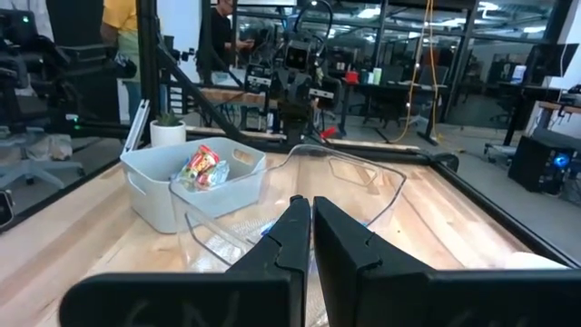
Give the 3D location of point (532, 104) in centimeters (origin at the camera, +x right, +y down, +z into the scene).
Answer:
(310.9, -73.9, 374.4)

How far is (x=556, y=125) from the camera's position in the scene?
324.0cm

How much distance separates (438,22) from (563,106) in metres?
2.012

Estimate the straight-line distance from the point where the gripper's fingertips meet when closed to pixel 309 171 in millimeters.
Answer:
557

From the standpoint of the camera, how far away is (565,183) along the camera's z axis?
286.0 cm

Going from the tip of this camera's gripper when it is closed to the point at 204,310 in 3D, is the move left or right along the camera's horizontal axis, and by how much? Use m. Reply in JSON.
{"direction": "left", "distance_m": 0.021}

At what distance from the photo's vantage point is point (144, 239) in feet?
1.265

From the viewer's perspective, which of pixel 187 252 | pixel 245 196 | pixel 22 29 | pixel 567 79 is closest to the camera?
pixel 187 252

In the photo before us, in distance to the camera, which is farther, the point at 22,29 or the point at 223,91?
the point at 223,91

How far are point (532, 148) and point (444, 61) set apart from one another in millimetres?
1948

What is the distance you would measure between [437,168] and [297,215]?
751mm

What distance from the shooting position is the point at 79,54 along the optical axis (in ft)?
2.528

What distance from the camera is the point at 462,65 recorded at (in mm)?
4360

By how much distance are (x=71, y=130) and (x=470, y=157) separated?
4.277 meters

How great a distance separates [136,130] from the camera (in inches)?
27.06

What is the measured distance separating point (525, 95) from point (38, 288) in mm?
4664

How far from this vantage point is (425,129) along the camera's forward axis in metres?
4.560

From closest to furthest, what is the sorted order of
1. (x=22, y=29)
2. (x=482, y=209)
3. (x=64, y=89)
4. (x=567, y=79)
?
(x=482, y=209)
(x=22, y=29)
(x=64, y=89)
(x=567, y=79)

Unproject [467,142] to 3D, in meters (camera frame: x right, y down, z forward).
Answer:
(2.619, -0.304, 4.333)

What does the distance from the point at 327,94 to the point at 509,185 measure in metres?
3.348

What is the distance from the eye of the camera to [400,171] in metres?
0.722

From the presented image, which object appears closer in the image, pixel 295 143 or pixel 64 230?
pixel 64 230

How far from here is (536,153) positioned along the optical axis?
2903 millimetres

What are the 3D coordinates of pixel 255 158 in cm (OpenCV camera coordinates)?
(-5.9, -0.8, 51.6)

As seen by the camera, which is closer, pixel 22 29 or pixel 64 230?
pixel 64 230

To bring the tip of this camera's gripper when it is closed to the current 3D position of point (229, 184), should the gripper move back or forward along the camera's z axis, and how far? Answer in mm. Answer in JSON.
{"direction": "forward", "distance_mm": 329}

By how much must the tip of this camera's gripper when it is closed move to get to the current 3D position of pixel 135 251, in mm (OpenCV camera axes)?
(-199, 90, 252)
